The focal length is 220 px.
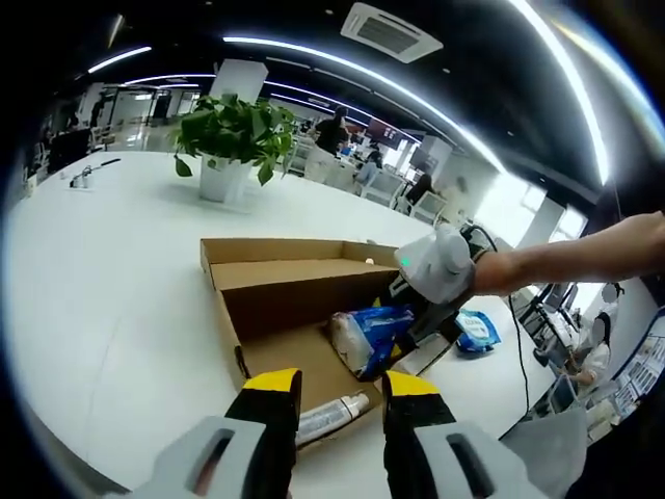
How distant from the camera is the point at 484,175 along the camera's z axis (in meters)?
4.123

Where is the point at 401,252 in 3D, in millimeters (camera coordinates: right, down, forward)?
(64, -20, 231)

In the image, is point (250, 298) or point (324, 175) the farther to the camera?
point (324, 175)

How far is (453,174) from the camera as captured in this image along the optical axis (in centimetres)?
489.7

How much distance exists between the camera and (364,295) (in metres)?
0.345

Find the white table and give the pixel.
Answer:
[104,269]

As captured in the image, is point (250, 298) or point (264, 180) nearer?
point (250, 298)

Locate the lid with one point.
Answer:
(296,252)

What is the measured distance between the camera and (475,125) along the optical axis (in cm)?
312.0

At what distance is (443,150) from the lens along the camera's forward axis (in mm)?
4791

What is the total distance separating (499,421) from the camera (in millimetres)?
251

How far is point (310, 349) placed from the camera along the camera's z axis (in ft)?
0.893

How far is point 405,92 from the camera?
3.017 metres

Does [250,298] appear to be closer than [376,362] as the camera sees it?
Yes

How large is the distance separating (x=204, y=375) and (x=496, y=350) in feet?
2.027

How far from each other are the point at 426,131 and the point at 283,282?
6.320m

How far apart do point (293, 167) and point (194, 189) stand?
262.7 centimetres

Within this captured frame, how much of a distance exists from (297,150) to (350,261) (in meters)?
2.875

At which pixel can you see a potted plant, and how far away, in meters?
(228, 140), 0.367 meters

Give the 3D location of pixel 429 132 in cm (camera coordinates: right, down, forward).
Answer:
(234.4, -369.5, 469.8)

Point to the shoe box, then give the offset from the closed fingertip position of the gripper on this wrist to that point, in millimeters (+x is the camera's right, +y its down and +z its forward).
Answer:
(272,296), offset (-73, -22, 103)
